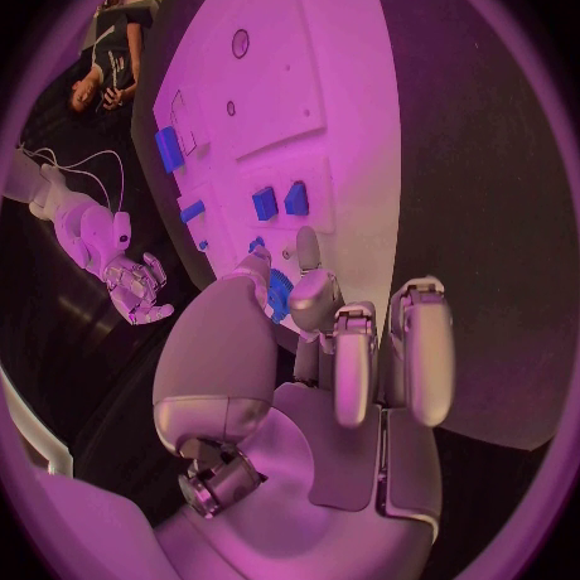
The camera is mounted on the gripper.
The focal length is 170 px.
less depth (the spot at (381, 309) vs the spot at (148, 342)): spot at (381, 309)
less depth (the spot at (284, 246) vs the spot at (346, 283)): spot at (346, 283)
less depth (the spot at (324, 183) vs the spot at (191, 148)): spot at (324, 183)
